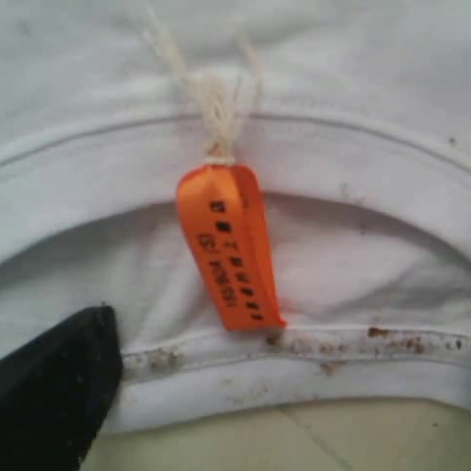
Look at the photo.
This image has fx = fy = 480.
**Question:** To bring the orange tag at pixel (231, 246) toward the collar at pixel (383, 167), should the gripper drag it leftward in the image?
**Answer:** no

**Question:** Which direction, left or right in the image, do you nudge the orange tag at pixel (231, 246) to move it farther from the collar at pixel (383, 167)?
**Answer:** left

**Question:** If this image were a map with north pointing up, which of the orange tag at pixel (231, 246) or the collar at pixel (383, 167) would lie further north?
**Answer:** the collar

